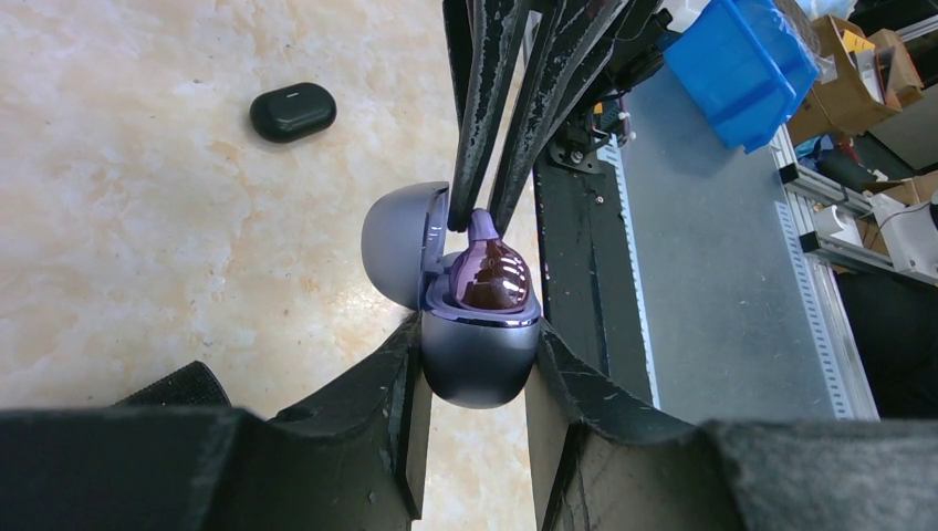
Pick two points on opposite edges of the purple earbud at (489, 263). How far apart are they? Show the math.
Real span: about 1.7 cm
Opposite edges: (461, 253), (529, 279)
Span in the image = sqrt((529 - 461)^2 + (279 - 253)^2) = 73 px
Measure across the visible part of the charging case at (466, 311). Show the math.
Real span: about 5.5 cm
Opposite edges: (398, 190), (514, 397)
Span in the image = sqrt((514 - 398)^2 + (397 - 190)^2) = 237 px
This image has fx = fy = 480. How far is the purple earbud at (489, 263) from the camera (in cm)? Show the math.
Depth = focal length * real span / span in the image = 480 * 1.7 / 73 = 11.2 cm
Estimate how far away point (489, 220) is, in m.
0.111
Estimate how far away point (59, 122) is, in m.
0.292
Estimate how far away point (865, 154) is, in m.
3.310
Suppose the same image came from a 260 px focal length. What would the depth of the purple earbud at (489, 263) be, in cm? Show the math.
Depth = focal length * real span / span in the image = 260 * 1.7 / 73 = 6.1 cm
